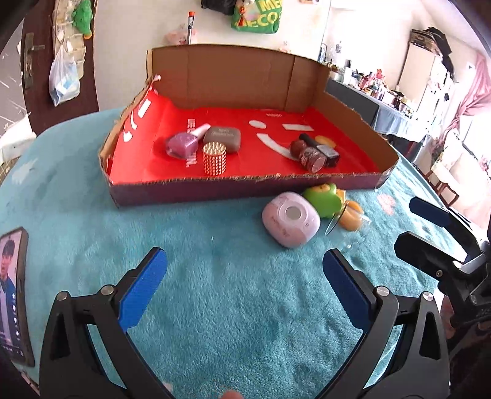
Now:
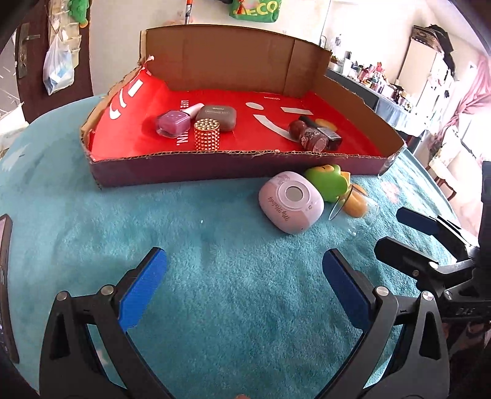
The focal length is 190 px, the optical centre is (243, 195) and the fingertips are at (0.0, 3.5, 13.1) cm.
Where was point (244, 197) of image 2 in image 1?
[249, 216]
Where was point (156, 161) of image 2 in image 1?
[171, 187]
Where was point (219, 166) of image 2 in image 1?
[226, 189]
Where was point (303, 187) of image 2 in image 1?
[301, 207]
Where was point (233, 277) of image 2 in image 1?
[240, 286]
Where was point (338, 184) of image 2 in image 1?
[333, 203]
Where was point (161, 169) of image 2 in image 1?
[175, 192]
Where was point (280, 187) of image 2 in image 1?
[281, 207]
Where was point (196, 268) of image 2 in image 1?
[208, 278]
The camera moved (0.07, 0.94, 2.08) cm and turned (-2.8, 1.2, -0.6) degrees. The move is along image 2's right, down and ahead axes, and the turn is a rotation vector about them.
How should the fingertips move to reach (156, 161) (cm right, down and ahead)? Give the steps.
Match in image 1: (171, 187)
Lens distortion: too large to triangulate
Depth by eye ≈ 12.9 cm
Right of the camera ≈ -6.5 cm
Down from the camera ≈ -2.5 cm
From the fingertips = (right, down, depth) - fingertips = (-6.5, -2.5, 12.9) - (0.0, 3.5, 13.1) = (-6.5, -6.0, -0.2) cm
Between the fingers? no
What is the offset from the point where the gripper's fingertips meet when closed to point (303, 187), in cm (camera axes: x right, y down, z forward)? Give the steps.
Match in image 1: (301, 207)
Lens distortion: too large to triangulate
Depth by eye ≈ 14.6 cm
Right of the camera ≈ 4.8 cm
Down from the camera ≈ -0.7 cm
From the fingertips = (right, down, depth) - fingertips = (4.8, -0.7, 14.6) - (0.0, 3.5, 13.1) = (4.8, -4.2, 1.5) cm
Between the fingers? no
